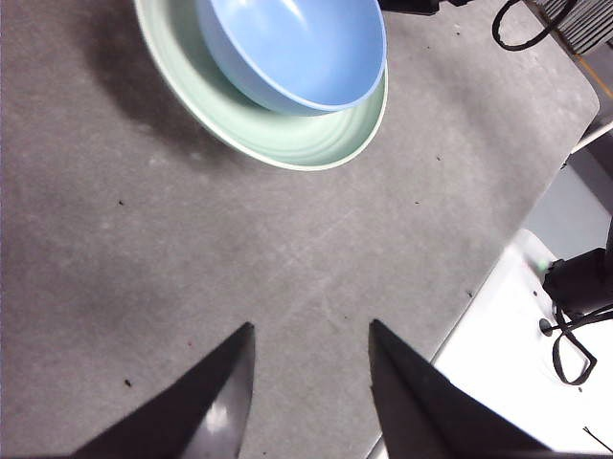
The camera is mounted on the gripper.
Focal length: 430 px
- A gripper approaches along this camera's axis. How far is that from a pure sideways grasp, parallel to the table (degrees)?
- 53 degrees
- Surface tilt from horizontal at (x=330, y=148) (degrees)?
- 39 degrees
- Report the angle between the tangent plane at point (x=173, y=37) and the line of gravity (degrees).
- 53 degrees
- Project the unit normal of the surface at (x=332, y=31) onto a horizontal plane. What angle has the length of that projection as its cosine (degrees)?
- 32 degrees
